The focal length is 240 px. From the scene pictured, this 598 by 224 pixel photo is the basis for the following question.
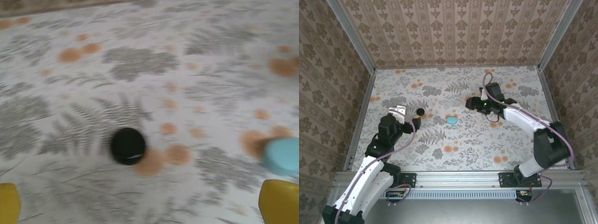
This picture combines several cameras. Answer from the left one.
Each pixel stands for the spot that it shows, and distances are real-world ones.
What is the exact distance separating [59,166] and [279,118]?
30.9 centimetres

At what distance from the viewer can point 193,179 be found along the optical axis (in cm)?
29.0

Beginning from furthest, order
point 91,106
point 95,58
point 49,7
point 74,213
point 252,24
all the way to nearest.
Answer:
point 49,7
point 252,24
point 95,58
point 91,106
point 74,213

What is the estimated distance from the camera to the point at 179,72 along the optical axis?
40.0cm

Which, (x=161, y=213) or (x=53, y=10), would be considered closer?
(x=161, y=213)

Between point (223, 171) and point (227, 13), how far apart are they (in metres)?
0.367

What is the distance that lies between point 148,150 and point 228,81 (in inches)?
7.12

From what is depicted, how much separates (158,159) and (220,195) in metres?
0.081

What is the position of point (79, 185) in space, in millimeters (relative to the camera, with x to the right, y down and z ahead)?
(-81, 86, 277)

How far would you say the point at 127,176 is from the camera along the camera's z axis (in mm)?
288

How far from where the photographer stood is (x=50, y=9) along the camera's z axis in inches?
20.62

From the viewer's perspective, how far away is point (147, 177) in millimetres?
289

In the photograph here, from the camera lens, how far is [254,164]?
307mm

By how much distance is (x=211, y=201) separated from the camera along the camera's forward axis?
277 millimetres

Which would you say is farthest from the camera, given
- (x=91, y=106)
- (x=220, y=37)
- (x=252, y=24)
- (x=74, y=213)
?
(x=252, y=24)

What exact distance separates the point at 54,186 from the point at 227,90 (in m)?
0.283

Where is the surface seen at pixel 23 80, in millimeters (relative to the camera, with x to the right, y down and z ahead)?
(-205, -51, 372)

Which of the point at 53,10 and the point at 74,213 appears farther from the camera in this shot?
the point at 53,10

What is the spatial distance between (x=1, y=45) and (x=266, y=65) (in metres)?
0.477

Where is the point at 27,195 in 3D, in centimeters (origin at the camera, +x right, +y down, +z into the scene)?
(-14.0, 9.5, 26.7)

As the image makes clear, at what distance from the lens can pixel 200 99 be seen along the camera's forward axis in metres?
0.367

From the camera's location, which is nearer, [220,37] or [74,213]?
[74,213]

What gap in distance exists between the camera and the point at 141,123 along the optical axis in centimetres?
33.4
